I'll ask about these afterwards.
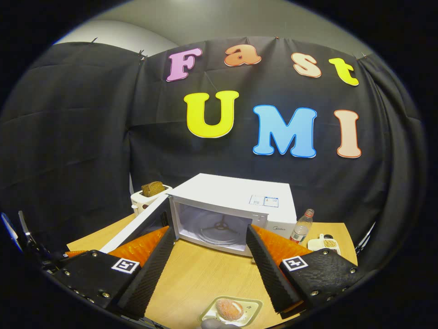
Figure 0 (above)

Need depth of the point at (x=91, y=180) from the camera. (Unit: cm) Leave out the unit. 80.9
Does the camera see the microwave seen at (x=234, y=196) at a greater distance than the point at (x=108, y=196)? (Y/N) N
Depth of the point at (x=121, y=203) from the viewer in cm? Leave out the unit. 91.9
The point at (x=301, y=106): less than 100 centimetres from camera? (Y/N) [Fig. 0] Y
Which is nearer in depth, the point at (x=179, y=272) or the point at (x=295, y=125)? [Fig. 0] point at (x=179, y=272)
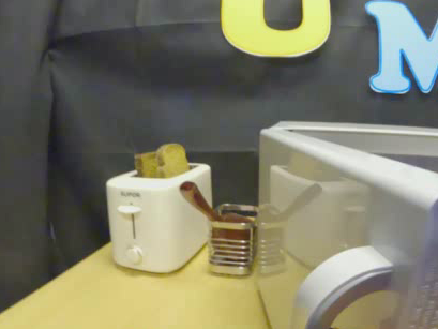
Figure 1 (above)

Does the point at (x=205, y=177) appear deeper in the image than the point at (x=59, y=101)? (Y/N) N
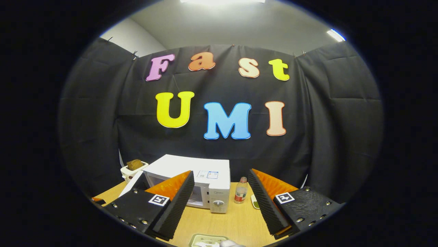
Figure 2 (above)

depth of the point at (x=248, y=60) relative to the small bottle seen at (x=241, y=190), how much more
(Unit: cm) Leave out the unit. 33.2
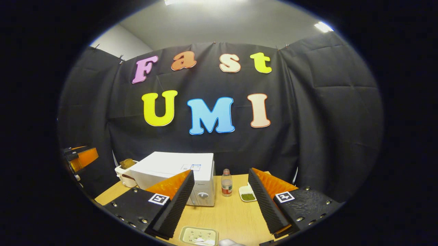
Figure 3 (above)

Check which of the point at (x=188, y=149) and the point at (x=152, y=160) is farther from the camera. point at (x=188, y=149)
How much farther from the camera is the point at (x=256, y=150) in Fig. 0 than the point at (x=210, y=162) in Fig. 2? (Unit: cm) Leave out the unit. 17.6
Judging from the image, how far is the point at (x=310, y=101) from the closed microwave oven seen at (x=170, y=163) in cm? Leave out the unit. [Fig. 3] 108.6
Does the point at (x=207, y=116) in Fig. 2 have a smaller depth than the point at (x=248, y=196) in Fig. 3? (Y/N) N
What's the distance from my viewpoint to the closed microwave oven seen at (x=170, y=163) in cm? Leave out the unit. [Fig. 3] 49.5
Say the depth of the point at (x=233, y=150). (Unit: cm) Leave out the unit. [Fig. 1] 87.9
